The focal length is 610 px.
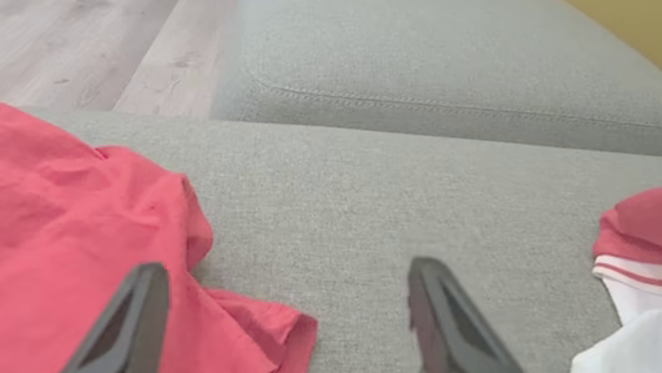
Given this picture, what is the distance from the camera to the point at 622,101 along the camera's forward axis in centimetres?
68.5

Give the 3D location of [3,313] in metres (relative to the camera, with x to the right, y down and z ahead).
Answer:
(-0.122, 0.047, 0.215)

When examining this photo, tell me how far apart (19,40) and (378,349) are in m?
1.635

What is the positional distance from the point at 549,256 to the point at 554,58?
462 mm

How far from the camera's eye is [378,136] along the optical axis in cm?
47.2

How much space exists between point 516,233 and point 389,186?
0.079 metres

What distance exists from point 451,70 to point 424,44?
5.7 cm

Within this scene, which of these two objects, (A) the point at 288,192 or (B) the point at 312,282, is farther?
(A) the point at 288,192

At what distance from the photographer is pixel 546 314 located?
285 mm

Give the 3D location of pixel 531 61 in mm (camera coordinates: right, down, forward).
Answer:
(225, -140, 714)

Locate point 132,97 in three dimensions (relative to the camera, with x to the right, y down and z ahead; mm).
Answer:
(-449, -200, 1362)

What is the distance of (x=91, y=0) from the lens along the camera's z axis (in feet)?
6.493

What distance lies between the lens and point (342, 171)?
389 mm

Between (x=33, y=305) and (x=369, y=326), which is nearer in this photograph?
(x=33, y=305)

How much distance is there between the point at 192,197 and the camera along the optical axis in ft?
0.906

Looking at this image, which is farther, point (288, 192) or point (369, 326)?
point (288, 192)

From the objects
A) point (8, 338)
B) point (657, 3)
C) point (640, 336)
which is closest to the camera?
point (8, 338)

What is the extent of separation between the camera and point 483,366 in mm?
79

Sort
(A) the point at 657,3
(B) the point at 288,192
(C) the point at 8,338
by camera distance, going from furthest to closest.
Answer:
(A) the point at 657,3 → (B) the point at 288,192 → (C) the point at 8,338

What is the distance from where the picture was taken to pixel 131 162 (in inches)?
10.40

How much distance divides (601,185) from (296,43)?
0.389 m

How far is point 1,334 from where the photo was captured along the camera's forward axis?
209 millimetres

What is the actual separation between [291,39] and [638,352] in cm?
53.9
